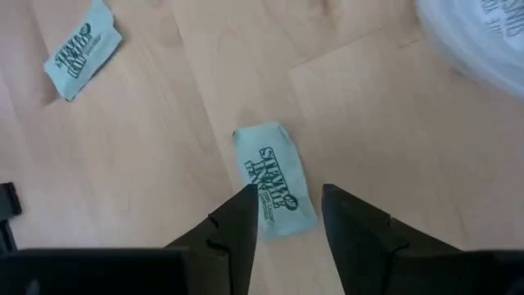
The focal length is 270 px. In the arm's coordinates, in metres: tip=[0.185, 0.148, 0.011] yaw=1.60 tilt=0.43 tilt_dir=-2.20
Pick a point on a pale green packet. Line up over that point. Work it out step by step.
Pale green packet: at (276, 182)
Where the gripper would land: (300, 183)
Gap right in the picture ≈ -0.012 m
Gap up in the picture ≈ 0.000 m
Picture right, in the arm's axes = (cos(yaw), sin(yaw)) = (cos(1.60), sin(1.60)) = (-0.029, 1.000)
Picture up, in the arm's axes = (-sin(yaw), cos(yaw)) = (-1.000, -0.029)
Move = gap right * picture right + gap up * picture up = -0.012 * (-0.029, 1.000) + 0.000 * (-1.000, -0.029) = (0.000, -0.012) m
Goal = tip + move = (0.185, 0.148) + (0.000, -0.012) = (0.185, 0.136) m
Length of the move = sqrt(0.000^2 + (-0.012)^2) = 0.012 m
Lined up already (within 0.02 m)? 0.012 < 0.02, so yes
